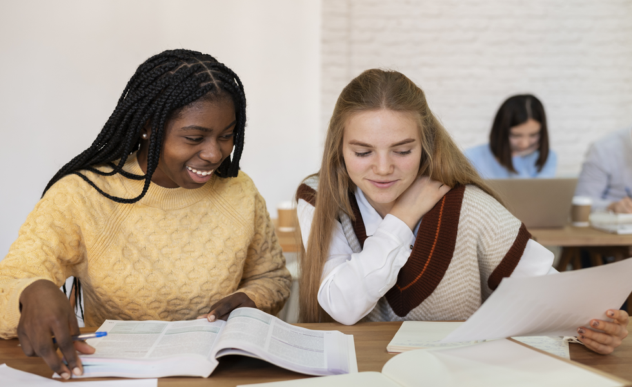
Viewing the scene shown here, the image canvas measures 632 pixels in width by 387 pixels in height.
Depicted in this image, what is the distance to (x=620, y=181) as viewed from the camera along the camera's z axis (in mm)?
2641

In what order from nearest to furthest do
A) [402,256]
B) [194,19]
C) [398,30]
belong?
[402,256]
[194,19]
[398,30]

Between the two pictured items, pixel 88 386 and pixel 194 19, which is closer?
pixel 88 386

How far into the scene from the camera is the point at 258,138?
9.25ft

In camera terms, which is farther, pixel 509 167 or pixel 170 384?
pixel 509 167

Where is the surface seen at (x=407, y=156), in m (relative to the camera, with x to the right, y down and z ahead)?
(0.20, -0.08, 1.05)

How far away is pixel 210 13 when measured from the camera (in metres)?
2.58

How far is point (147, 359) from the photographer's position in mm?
735

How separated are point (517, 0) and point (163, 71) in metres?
2.84

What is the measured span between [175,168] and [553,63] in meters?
2.94

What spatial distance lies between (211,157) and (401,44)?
7.87 feet

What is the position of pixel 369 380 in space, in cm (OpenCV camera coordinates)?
(8, 27, 69)

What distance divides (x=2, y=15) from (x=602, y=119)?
11.5 feet

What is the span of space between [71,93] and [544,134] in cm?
258

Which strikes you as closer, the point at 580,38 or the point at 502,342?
the point at 502,342

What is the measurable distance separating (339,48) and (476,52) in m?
0.95

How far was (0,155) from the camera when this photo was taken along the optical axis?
2.18m

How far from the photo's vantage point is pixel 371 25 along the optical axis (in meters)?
3.06

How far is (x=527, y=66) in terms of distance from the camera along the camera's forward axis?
316 centimetres

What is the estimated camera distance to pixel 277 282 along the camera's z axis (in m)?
1.19

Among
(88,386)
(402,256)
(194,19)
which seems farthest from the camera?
(194,19)

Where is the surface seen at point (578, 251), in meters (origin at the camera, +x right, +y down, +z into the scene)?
(1.30, 0.29, 2.37)

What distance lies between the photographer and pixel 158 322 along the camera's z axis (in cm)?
90
